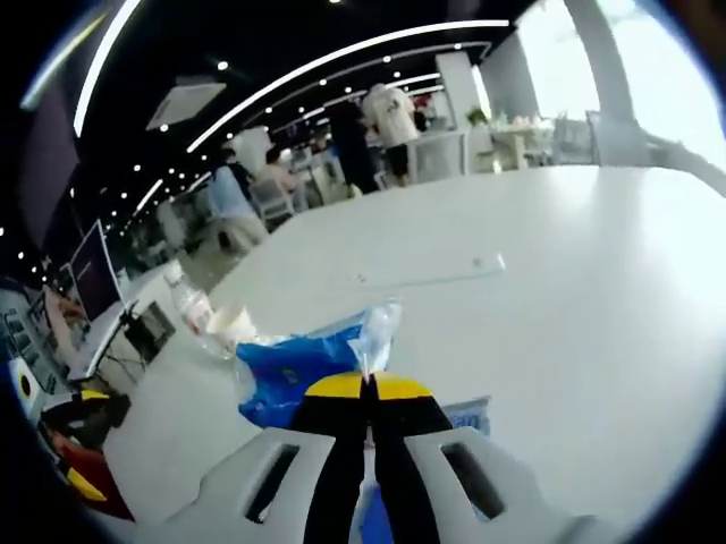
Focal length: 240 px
**I'd like the distance from the camera to the bag at [297, 365].
1) 1.0 feet
2) 0.4 feet
3) 0.6 feet
4) 0.3 feet**
2

**From where this photo was taken, how far away is point [285, 410]?
1) 0.2 feet
2) 0.8 feet
3) 1.4 feet
4) 0.4 feet**
4

**How far into the scene is point [227, 90], counting from the camera?
1) 8.1 feet
2) 11.5 feet
3) 5.7 feet
4) 16.3 feet**
1

**Point [226, 246] farther than point [283, 143] by?
1) 2.5 feet
2) 4.9 feet**
2

**quick q: point [241, 317] farther from cam than point [213, 222]?
1) Yes
2) No**
2

**What distance is point [201, 307] from the camera at?
1) 0.5 feet
2) 1.9 feet
3) 0.3 feet
4) 1.0 feet**
4

